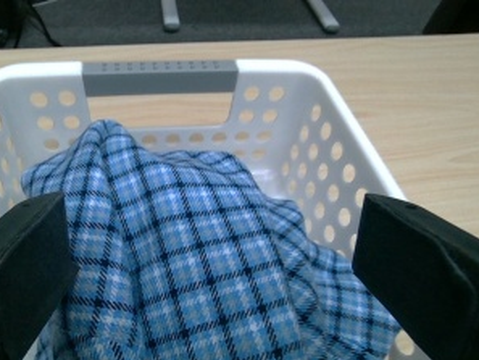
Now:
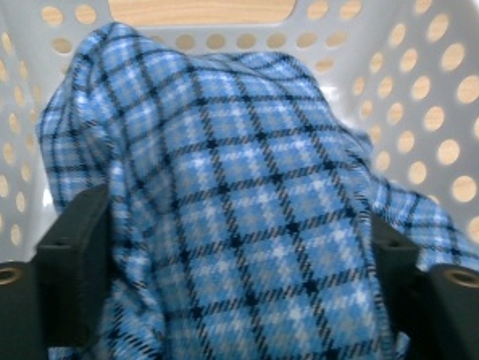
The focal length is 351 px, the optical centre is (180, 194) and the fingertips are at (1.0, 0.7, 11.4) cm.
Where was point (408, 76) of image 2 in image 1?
[315, 163]
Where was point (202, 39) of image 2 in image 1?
[162, 137]
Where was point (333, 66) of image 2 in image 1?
[265, 154]
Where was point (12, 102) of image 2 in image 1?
[11, 189]
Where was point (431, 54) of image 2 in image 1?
[325, 148]
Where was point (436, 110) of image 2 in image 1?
[333, 187]
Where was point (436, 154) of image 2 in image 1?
[338, 219]
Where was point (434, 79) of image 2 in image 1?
[329, 166]
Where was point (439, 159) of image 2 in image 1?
[340, 223]
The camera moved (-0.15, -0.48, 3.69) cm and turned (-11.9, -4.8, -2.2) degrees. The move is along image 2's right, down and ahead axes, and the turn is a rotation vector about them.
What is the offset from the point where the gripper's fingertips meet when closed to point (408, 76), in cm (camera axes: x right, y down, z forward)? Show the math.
Same point in image 1: (315, 163)
Lens distortion: small
With the camera's turn undone = (315, 163) rotated by (11.9, 4.8, 2.2) degrees = (359, 91)
Shift in x = 359 − 408 = -49 px
Pixels from centre = 359 − 180 = 179 px
Depth = (focal length × move right − pixels from centre × move ahead) ÷ shift = (351 × (-0.15) − 179 × 3.69) ÷ (-49) = (-52.65 − 660.51) ÷ (-49) = -713.16 ÷ (-49) = 14.6 cm
Right of the camera = (x − centre x) × depth ÷ focal length = (408 − 180) × 14.6 ÷ 351 = 9.5 cm
Down from the camera = (y − centre y) × depth ÷ focal length = (76 − 194) × 14.6 ÷ 351 = -4.9 cm
From the fingertips = (right, down, depth) − fingertips = (9.5, -4.9, 14.6) − (1.0, 0.7, 11.4) = (8.5, -5.6, 3.2) cm
Is that point where the fingertips would close? no
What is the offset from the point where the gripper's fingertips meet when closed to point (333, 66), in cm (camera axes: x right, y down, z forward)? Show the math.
Same point in image 1: (265, 154)
Lens distortion: small
With the camera's turn undone = (265, 154) rotated by (11.9, 4.8, 2.2) degrees = (305, 79)
Shift in x = 305 − 333 = -28 px
Pixels from centre = 305 − 180 = 125 px
Depth = (focal length × move right − pixels from centre × move ahead) ÷ shift = (351 × (-0.15) − 125 × 3.69) ÷ (-28) = (-52.65 − 461.25) ÷ (-28) = -513.9 ÷ (-28) = 18.4 cm
Right of the camera = (x − centre x) × depth ÷ focal length = (333 − 180) × 18.4 ÷ 351 = 8.0 cm
Down from the camera = (y − centre y) × depth ÷ focal length = (66 − 194) × 18.4 ÷ 351 = -6.7 cm
From the fingertips = (right, down, depth) − fingertips = (8.0, -6.7, 18.4) − (1.0, 0.7, 11.4) = (7.0, -7.4, 7.0) cm
Is that point where the fingertips would close? no
